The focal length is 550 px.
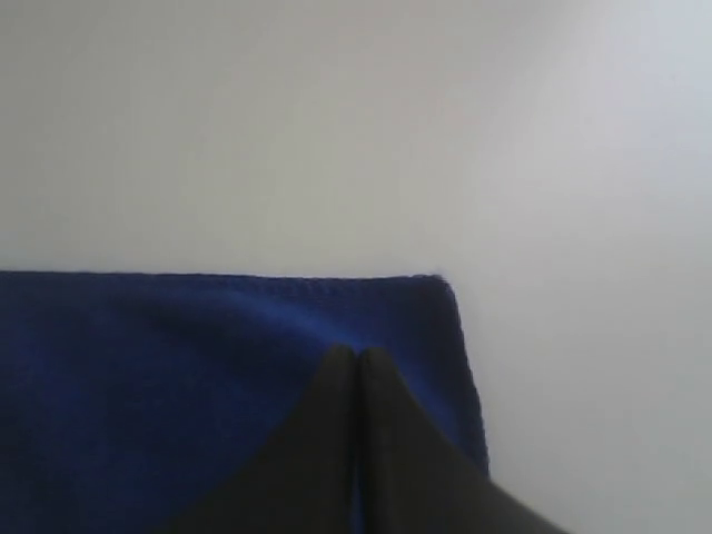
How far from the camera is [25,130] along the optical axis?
18.5 cm

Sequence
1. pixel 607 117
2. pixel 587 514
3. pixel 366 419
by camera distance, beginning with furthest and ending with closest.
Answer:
pixel 607 117 > pixel 587 514 > pixel 366 419

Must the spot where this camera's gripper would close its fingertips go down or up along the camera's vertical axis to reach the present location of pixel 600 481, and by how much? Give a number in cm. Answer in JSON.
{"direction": "down", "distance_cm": 3.4}

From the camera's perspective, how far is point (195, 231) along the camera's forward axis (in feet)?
0.572

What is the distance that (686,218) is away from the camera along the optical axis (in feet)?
0.604

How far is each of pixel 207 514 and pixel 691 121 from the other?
8.18 inches

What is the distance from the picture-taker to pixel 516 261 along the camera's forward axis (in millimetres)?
176

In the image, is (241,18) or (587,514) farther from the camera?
(241,18)

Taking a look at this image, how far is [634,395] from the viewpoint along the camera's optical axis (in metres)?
0.162

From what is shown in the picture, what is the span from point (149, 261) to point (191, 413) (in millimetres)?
48

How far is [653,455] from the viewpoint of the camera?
15.6 centimetres

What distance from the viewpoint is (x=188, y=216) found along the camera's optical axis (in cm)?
17.6

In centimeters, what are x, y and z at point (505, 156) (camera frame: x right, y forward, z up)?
(5.2, 19.0, 3.0)

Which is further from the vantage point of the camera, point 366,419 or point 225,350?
point 225,350

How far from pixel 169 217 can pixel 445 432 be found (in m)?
0.107

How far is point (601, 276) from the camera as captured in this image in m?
0.175

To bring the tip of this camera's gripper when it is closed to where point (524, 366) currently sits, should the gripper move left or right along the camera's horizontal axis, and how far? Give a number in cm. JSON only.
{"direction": "right", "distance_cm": 5.1}

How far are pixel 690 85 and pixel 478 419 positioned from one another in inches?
5.84

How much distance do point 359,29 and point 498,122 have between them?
6.3cm

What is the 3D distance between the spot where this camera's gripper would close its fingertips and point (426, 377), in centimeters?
4.7

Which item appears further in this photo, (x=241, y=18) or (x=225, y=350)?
(x=241, y=18)

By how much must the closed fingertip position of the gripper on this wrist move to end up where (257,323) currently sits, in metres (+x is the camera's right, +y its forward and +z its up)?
(-0.028, 0.041, 0.008)

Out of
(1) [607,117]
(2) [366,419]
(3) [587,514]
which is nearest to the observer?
(2) [366,419]

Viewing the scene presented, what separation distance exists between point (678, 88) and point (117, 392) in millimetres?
216

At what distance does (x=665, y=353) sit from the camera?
16.7 cm

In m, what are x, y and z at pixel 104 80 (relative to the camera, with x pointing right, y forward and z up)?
(-0.088, 0.194, 0.057)

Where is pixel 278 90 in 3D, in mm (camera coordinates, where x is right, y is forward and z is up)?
(-27, 196, 54)
